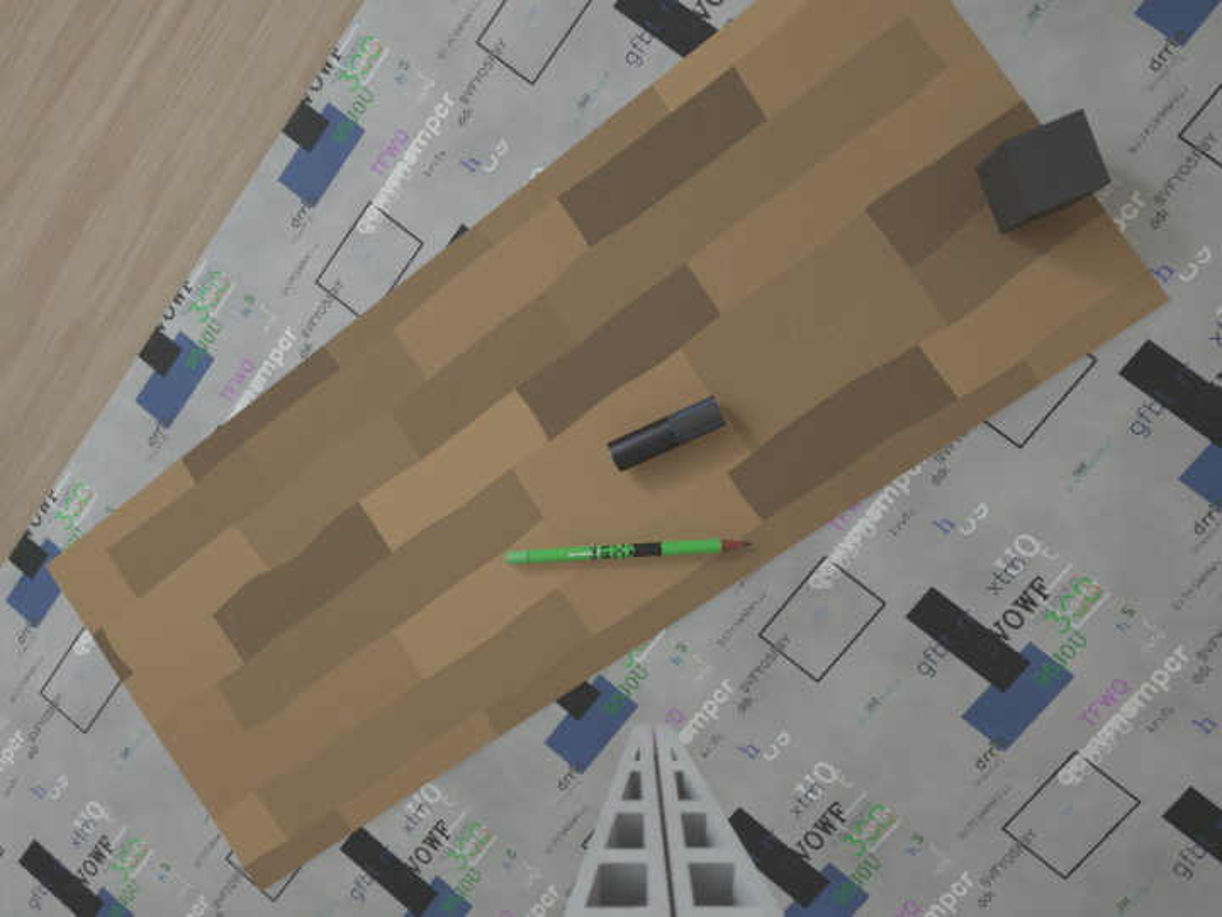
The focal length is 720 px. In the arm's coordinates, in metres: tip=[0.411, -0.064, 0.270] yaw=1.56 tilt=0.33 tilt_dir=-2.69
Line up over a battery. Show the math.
Battery: pixel (666, 433)
Where the gripper would land: (690, 548)
Offset right in the image ≈ -0.013 m
Offset up in the image ≈ 0.065 m
Image right, in the arm's axes = (cos(yaw), sin(yaw)) = (cos(1.56), sin(1.56)) = (0.011, 1.000)
Image up, in the arm's axes = (-sin(yaw), cos(yaw)) = (-1.000, 0.011)
Move = offset right × image right + offset up × image up = -0.013 × (0.011, 1.000) + 0.065 × (-1.000, 0.011) = (-0.065, -0.012) m
Target = tip + move = (0.411, -0.064) + (-0.065, -0.012) = (0.346, -0.076) m
Length of the move = √((-0.065)² + (-0.012)²) = 0.066 m
Lined up already (within 0.02 m)? 0.066 ≥ 0.02, so no
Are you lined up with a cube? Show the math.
Cube: pixel (1042, 172)
Where the gripper would land: (690, 548)
Offset right in the image ≈ 0.167 m
Offset up in the image ≈ 0.189 m
Image right, in the arm's axes = (cos(yaw), sin(yaw)) = (cos(1.56), sin(1.56)) = (0.011, 1.000)
Image up, in the arm's axes = (-sin(yaw), cos(yaw)) = (-1.000, 0.011)
Move = offset right × image right + offset up × image up = 0.167 × (0.011, 1.000) + 0.189 × (-1.000, 0.011) = (-0.187, 0.169) m
Target = tip + move = (0.411, -0.064) + (-0.187, 0.169) = (0.224, 0.105) m
Length of the move = √((-0.187)² + 0.169²) = 0.252 m
Lined up (within 0.02 m)? 0.252 ≥ 0.02, so no
